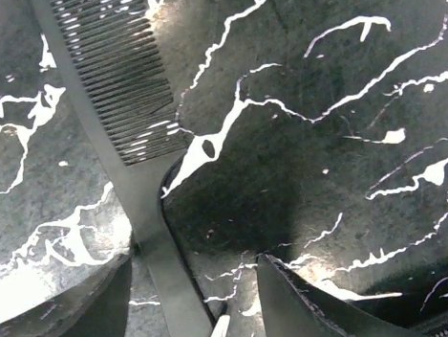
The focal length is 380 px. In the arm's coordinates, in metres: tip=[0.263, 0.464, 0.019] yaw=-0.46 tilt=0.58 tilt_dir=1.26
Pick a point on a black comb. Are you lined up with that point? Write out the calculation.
Black comb: at (95, 26)
Spot straight below the gripper: (192, 255)
Error right in the picture ≈ -0.033 m
Error up in the picture ≈ 0.086 m
Picture right, in the arm's axes = (cos(yaw), sin(yaw)) = (cos(-0.46), sin(-0.46)) = (0.896, -0.444)
Picture up, in the arm's axes = (-sin(yaw), cos(yaw)) = (0.444, 0.896)
Move = error right · picture right + error up · picture up = -0.033 · (0.896, -0.444) + 0.086 · (0.444, 0.896) = (0.009, 0.092) m
Goal = tip + move = (0.263, 0.464) + (0.009, 0.092) = (0.272, 0.556) m
Length of the move = √(0.009² + 0.092²) = 0.092 m
Lined up (within 0.02 m)? 0.092 ≥ 0.02, so no
